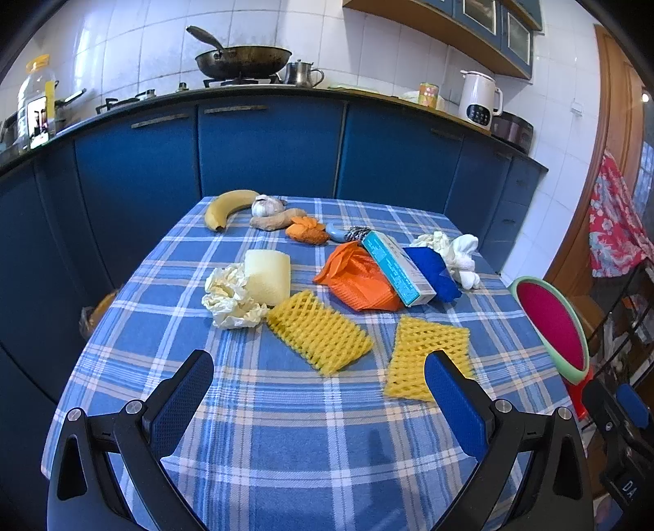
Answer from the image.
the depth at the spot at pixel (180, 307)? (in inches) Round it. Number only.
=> 9
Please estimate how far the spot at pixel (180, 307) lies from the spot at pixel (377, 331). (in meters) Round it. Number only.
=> 0.21
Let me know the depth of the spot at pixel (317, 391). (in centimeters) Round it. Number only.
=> 19
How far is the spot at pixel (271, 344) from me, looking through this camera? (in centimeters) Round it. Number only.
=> 22
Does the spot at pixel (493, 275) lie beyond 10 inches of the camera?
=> yes
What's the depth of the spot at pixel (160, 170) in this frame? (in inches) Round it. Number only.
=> 20
